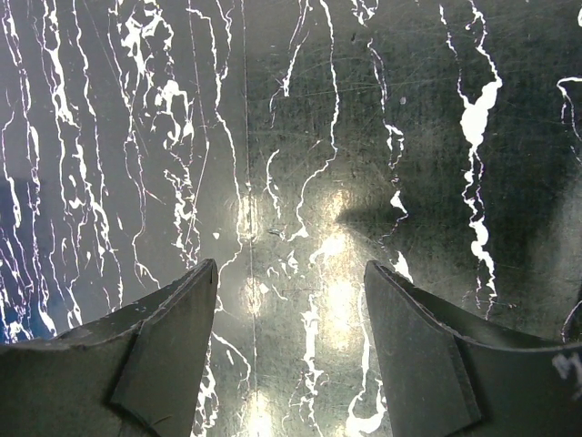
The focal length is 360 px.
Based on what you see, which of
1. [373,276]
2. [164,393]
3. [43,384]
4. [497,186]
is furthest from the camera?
[497,186]

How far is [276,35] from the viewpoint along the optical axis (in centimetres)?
19.8

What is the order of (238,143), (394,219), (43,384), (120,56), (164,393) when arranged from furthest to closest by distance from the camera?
1. (120,56)
2. (238,143)
3. (394,219)
4. (164,393)
5. (43,384)

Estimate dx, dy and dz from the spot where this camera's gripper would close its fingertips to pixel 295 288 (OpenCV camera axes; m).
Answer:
(0.002, 0.021, 0.070)

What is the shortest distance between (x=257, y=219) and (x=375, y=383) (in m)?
0.119

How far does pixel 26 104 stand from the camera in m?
0.328

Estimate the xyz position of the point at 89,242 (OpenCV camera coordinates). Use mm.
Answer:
(-184, 18, 316)

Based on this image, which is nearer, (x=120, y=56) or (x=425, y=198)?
(x=425, y=198)

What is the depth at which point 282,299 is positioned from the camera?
0.226 meters

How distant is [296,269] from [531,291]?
12.0 centimetres

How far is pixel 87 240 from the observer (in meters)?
0.317

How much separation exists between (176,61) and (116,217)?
0.445ft

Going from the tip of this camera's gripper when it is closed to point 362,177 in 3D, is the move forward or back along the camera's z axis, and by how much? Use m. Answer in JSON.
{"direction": "forward", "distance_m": 0.039}

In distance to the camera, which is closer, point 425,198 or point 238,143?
point 425,198

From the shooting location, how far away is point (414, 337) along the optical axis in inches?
3.55

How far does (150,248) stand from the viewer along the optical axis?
0.911 ft

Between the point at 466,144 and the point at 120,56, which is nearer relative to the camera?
the point at 466,144

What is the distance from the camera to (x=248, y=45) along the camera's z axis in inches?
8.17

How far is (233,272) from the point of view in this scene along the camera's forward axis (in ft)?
0.792

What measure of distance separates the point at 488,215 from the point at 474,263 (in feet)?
0.079

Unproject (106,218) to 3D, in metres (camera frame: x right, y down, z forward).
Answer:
(-0.158, -0.004, 0.298)

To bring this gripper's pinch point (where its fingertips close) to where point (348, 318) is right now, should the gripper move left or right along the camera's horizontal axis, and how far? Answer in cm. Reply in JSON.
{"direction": "right", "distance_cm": 3.3}

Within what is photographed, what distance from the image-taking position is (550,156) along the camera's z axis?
148mm

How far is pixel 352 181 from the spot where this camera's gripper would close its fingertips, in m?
0.067

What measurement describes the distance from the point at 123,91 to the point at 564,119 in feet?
0.894

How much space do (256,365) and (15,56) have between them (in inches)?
13.74

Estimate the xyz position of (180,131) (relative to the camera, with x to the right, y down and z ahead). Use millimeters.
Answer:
(-78, -62, 243)
